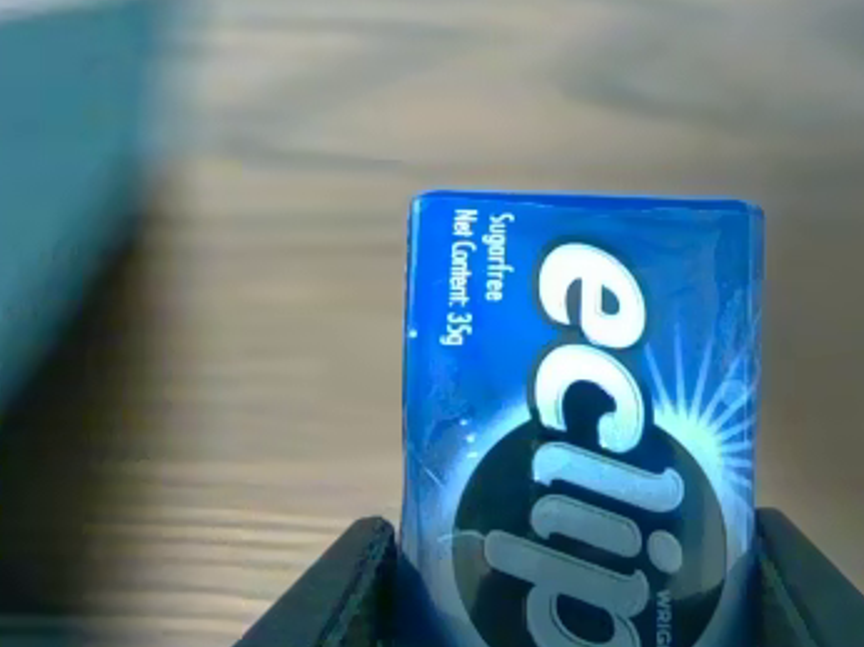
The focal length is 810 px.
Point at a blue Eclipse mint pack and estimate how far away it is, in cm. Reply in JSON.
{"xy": [575, 630], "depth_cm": 7.4}
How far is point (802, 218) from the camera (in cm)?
25.2
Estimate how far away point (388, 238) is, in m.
0.28
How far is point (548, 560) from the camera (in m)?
0.07
